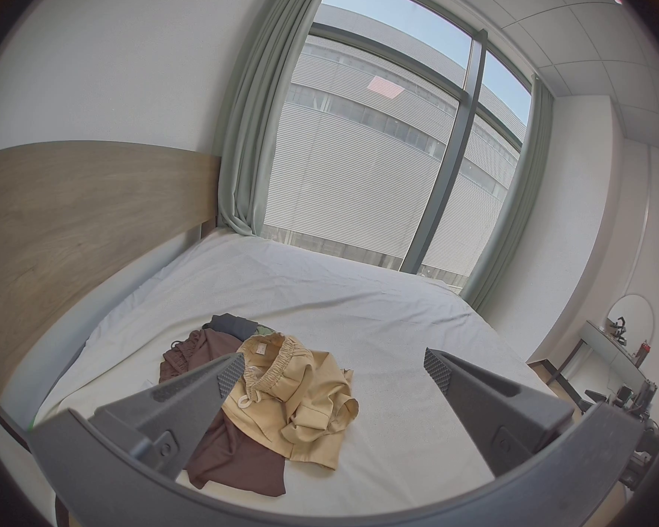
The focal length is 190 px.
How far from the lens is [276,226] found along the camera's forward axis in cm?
140.4

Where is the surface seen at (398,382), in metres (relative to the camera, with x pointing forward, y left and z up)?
(0.542, -0.220, -0.384)

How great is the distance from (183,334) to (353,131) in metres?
1.485

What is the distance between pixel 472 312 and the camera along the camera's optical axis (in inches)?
48.71

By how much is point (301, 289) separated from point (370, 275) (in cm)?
58.6

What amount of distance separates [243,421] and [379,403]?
36.0 centimetres

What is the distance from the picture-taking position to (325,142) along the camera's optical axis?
1207mm

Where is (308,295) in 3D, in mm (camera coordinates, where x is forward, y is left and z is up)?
(853, 92, -142)

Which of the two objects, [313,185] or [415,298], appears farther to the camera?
[313,185]

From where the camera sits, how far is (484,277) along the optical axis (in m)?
1.611

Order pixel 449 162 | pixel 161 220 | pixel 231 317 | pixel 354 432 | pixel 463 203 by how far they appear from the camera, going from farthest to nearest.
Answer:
pixel 463 203 → pixel 449 162 → pixel 161 220 → pixel 231 317 → pixel 354 432

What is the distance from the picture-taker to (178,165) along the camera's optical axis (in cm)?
64.0

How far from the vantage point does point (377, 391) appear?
50.1cm

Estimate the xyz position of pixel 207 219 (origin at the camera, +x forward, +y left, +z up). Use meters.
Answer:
(1.046, 0.750, 0.268)

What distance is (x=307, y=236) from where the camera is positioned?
1.476m

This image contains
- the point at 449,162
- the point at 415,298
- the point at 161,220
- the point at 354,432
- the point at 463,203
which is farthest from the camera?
the point at 463,203

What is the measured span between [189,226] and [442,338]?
1.387m

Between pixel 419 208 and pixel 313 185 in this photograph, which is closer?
pixel 313 185

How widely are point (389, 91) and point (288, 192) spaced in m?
1.099

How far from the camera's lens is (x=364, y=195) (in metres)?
1.413

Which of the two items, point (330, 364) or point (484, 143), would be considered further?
point (484, 143)

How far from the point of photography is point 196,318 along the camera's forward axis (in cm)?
52.1

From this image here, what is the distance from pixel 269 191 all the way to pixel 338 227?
1.922 feet
